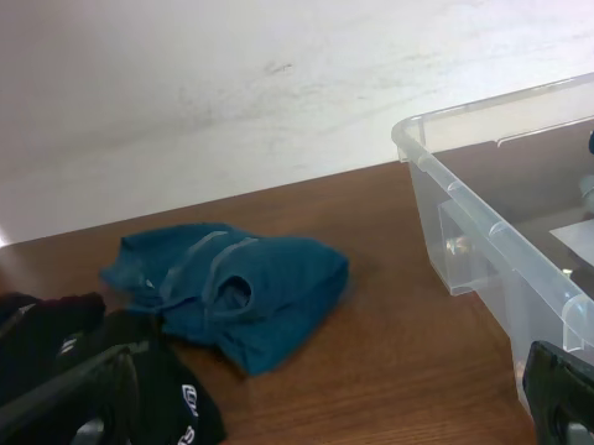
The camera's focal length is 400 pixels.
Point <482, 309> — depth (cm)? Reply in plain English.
Measured from the camera, point <482, 309> is 31.6 centimeters away.

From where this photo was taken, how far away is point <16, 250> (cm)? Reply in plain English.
From the viewpoint of this photo, point <16, 250> is 67.6 centimeters away.

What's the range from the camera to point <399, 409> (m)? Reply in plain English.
The range from the camera to point <399, 409> is 0.263 meters.

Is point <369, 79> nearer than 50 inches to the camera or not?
yes

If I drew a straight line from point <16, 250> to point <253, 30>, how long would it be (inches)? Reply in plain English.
The 3D distance between point <16, 250> and point <253, 30> comes to 20.0 inches.

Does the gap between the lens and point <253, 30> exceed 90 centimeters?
no

